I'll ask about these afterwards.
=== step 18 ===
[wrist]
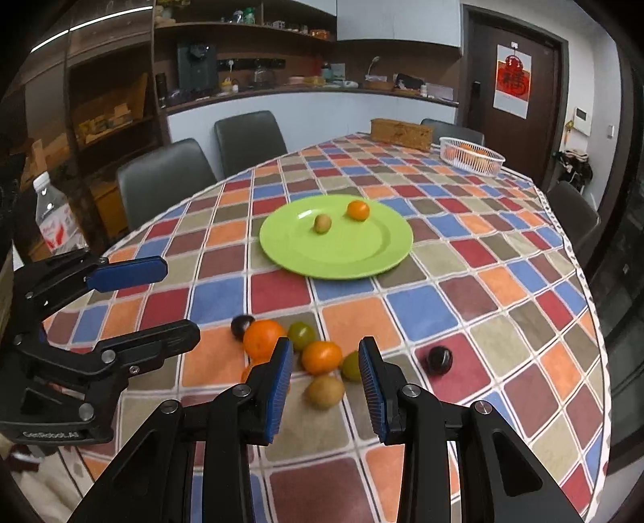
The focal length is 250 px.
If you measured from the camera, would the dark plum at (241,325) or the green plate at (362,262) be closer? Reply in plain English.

Should be the dark plum.

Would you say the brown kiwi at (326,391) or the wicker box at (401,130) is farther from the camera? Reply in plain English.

I think the wicker box.

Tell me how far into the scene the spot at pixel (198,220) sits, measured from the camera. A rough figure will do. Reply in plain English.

Looks like 42cm.

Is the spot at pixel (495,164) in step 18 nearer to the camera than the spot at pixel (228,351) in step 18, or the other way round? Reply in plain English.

The spot at pixel (228,351) in step 18 is closest.

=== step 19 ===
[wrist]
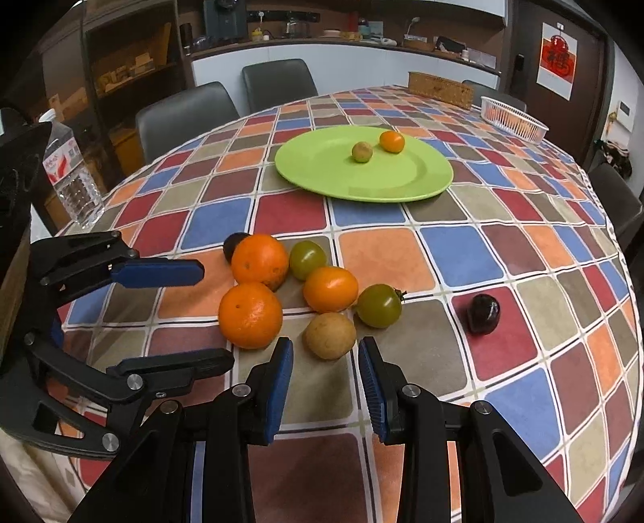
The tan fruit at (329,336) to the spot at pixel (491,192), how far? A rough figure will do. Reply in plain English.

Close to 30cm.

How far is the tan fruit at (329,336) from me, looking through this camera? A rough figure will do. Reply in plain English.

I'd estimate 13cm.

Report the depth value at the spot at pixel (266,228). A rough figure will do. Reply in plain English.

Maybe 22cm.

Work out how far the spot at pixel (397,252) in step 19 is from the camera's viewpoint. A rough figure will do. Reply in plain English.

The depth is 20cm.

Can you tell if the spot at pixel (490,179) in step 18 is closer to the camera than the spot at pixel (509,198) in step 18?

No.

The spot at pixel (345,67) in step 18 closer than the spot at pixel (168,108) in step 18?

No.

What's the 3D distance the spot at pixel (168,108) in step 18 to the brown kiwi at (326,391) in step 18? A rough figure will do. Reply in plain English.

roughly 114cm

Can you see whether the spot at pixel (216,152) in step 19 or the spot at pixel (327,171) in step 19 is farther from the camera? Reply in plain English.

The spot at pixel (216,152) in step 19 sits farther back.

